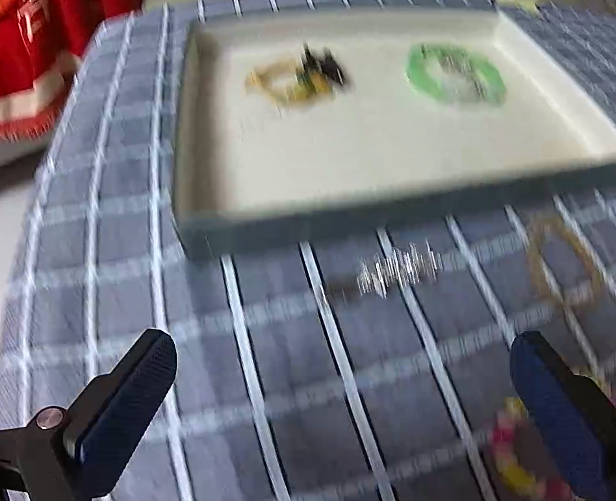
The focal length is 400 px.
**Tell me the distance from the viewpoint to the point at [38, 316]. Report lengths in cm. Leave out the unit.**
17.5

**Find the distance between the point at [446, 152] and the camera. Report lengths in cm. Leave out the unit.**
23.2

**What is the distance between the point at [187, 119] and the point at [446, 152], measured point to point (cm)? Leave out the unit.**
16.1

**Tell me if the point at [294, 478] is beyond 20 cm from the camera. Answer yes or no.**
No.

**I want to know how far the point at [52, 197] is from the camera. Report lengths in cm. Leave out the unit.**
21.5

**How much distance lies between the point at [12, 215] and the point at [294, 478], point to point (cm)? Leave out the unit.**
115.7

